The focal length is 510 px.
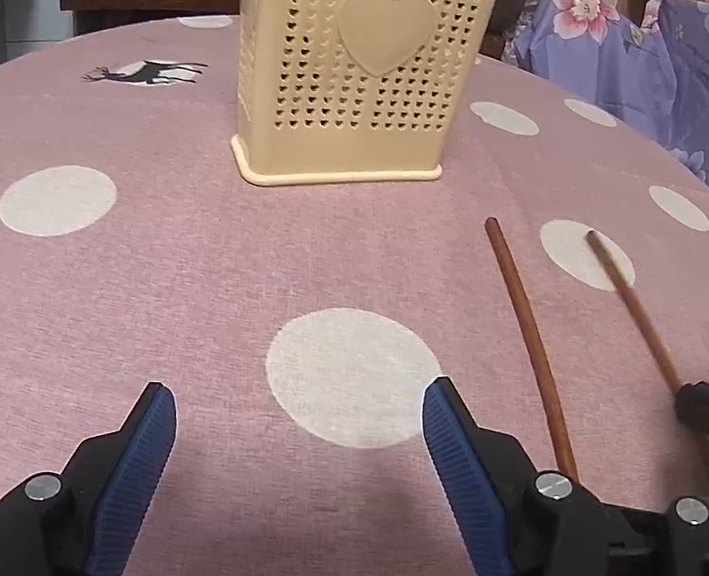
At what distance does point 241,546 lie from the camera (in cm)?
13.7

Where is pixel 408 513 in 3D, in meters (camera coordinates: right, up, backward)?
(0.020, -0.076, -0.157)

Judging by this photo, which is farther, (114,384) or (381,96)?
(381,96)

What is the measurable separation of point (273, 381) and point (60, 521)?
122 mm

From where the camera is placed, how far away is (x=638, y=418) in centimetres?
20.4

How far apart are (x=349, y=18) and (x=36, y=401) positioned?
222 mm

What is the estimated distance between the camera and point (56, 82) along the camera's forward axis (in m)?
0.35

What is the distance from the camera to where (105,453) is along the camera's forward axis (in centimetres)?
8.3

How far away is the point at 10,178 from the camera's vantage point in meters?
0.24

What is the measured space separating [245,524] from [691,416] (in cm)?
20.3

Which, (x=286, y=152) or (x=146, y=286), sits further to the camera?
(x=286, y=152)

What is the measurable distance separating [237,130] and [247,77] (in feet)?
0.25

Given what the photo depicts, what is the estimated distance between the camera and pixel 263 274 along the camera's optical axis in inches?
8.97

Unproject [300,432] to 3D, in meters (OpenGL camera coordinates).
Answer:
(-0.018, -0.051, -0.172)

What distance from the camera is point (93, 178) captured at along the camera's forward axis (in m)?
0.26

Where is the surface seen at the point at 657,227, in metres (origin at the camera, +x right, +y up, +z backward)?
(0.244, 0.044, -0.349)

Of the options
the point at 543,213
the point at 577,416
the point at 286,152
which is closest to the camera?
the point at 577,416

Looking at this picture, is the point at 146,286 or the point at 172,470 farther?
the point at 146,286

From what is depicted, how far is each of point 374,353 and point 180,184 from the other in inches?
5.91

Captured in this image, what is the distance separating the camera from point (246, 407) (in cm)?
17.5

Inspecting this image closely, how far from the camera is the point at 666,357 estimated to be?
238mm

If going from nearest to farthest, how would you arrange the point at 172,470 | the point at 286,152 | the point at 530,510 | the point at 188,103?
the point at 530,510 < the point at 172,470 < the point at 286,152 < the point at 188,103

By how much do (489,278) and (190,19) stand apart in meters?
0.50
